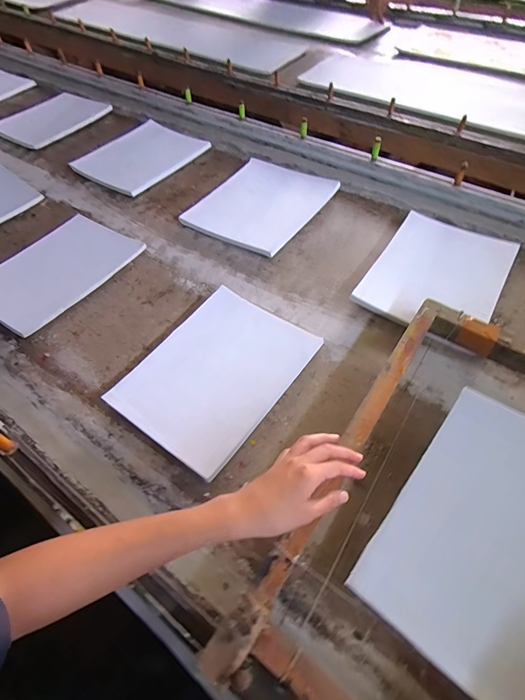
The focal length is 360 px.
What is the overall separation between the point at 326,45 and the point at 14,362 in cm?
177.8

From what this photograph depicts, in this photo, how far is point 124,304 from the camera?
0.64 metres

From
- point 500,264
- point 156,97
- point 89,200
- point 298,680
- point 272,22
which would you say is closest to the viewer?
point 298,680

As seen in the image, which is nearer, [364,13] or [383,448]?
[383,448]

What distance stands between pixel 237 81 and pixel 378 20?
0.84 metres

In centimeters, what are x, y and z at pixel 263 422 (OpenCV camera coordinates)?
(0.2, 10.2, 50.8)

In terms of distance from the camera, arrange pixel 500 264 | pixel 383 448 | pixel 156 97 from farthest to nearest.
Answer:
pixel 156 97
pixel 500 264
pixel 383 448

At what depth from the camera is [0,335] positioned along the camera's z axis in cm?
60.9

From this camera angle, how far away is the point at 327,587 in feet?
1.29

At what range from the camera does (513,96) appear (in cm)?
110.7

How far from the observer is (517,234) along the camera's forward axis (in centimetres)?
72.4

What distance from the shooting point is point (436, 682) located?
34.8 centimetres

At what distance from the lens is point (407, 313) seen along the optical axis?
59.7 centimetres

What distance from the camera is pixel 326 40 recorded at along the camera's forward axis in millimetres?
1573

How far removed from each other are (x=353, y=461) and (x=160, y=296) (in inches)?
17.27

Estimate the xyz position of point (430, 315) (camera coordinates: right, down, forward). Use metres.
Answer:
(0.254, -0.053, 0.549)

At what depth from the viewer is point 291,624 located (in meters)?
0.38

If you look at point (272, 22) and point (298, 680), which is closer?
point (298, 680)

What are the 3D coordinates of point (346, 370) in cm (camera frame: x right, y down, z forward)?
(12.8, 3.2, 55.3)

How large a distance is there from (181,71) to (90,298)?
131.9 cm

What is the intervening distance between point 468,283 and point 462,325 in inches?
5.16

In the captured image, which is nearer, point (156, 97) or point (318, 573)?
point (318, 573)

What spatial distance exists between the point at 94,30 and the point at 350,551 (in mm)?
2250
